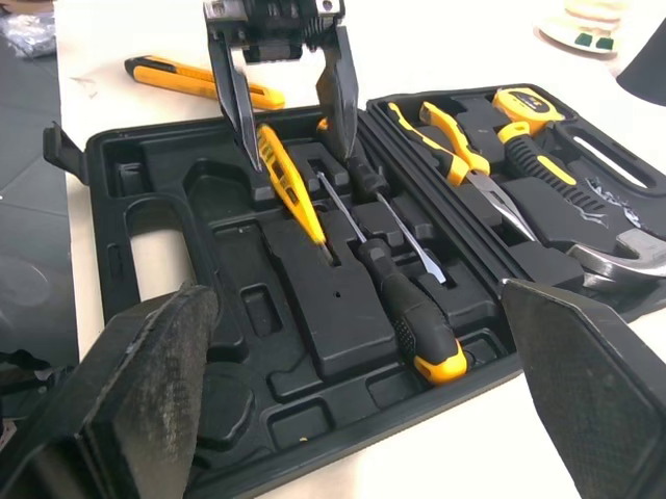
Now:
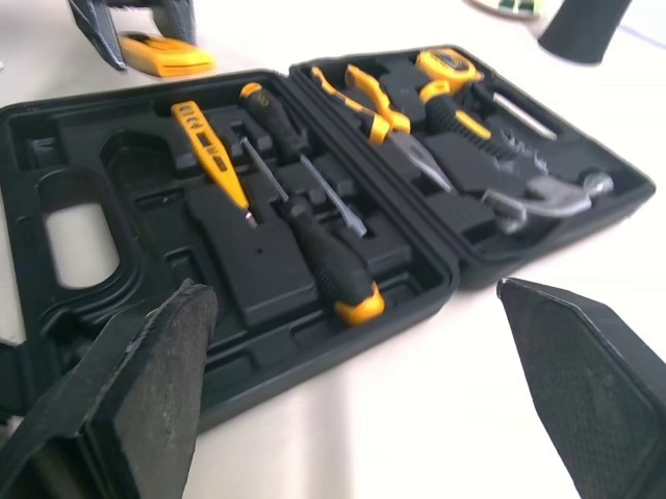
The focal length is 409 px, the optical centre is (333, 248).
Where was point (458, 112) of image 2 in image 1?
[539, 156]
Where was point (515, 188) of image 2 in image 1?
[604, 243]
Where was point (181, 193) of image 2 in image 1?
[257, 226]
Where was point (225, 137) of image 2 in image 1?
[302, 171]
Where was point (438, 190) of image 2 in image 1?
[521, 240]
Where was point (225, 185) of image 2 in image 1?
[300, 220]
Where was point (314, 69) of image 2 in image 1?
[391, 105]
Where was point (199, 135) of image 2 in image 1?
[274, 165]
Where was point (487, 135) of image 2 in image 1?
[571, 182]
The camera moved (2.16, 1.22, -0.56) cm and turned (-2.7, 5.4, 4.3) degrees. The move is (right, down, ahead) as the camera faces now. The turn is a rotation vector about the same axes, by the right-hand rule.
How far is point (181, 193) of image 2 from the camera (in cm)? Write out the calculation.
In image 1: (257, 226)
Lens distortion: small
Without the rotation = (257, 226) rotated by (2.7, -5.4, -4.3) degrees = (214, 213)
Shift in x = 214 - 181 = 33 px
Pixels from centre = 214 - 333 = -119 px
Depth = (focal length × move right - pixels from centre × move ahead) / shift = (409 × 2.16 - (-119) × (-0.56)) / 33 = (883.44 - 66.64) / 33 = 816.8 / 33 = 24.8 cm
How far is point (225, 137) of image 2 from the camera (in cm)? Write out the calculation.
In image 1: (302, 171)
Lens distortion: small
Without the rotation = (302, 171) rotated by (2.7, -5.4, -4.3) degrees = (256, 154)
Shift in x = 256 - 225 = 31 px
Pixels from centre = 256 - 333 = -77 px
Depth = (focal length × move right - pixels from centre × move ahead) / shift = (409 × 2.16 - (-77) × (-0.56)) / 31 = (883.44 - 43.12) / 31 = 840.32 / 31 = 27.1 cm
